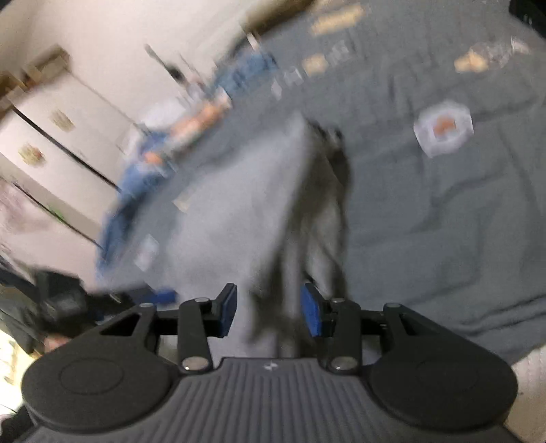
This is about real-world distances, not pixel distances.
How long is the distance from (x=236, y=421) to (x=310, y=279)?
158 millimetres

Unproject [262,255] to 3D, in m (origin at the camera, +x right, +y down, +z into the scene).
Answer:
(-0.005, 0.020, 0.197)

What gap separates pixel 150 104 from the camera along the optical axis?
211.5cm

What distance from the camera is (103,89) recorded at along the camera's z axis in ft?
6.217

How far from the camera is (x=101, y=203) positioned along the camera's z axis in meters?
1.856

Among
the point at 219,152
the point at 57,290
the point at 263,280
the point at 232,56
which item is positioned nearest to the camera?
the point at 263,280

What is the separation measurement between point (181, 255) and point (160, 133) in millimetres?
1141

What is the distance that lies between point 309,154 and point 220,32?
6.230 ft

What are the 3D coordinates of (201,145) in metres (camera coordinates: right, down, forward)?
(-0.190, -0.233, 0.661)

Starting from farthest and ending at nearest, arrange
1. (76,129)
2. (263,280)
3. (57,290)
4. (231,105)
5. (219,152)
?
(76,129) > (231,105) > (219,152) > (57,290) > (263,280)

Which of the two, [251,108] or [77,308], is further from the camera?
[251,108]

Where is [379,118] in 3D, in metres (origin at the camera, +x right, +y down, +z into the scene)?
(0.133, -0.135, 0.268)

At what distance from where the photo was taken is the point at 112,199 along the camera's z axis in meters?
1.944

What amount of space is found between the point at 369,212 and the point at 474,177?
0.340 ft

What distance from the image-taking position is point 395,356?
0.183 feet

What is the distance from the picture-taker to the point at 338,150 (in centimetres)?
28.5

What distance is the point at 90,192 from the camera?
1.778m

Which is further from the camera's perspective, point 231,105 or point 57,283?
point 231,105

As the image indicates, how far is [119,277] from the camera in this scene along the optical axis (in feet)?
1.937

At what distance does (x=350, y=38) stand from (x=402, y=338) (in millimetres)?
653

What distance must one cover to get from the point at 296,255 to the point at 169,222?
1.310 feet

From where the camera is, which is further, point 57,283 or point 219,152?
point 219,152

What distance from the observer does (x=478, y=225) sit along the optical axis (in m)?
0.141
